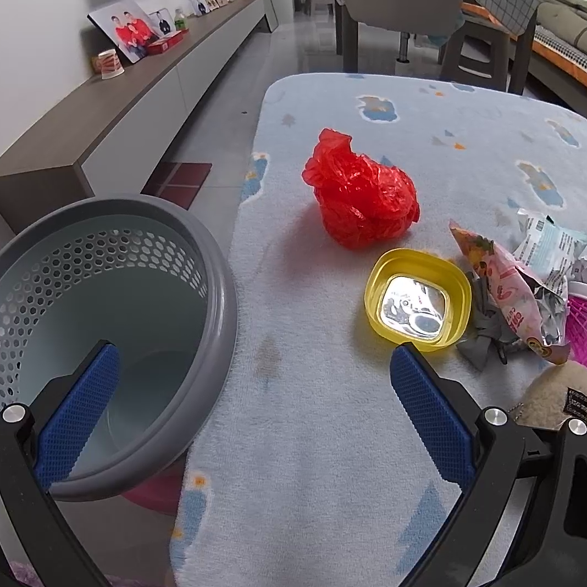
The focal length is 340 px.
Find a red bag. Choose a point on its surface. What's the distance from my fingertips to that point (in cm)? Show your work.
Where the fingertips would meet: at (255, 337), depth ≈ 13.1 cm
Red bag: at (366, 200), depth ≈ 22.6 cm
Forward = object depth − fingertip depth = 22.6 − 13.1 = 9.5 cm
Right of the fingertips ≈ 7.7 cm
Down from the fingertips ≈ -6.9 cm
Total distance = √(forward² + right² + down²) = √(9.5² + 7.7² + (-6.9)²) = 14.0 cm
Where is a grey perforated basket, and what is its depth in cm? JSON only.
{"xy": [132, 271], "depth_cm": 35.3}
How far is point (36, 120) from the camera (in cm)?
71.7
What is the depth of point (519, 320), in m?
0.153
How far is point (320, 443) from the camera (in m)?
0.161
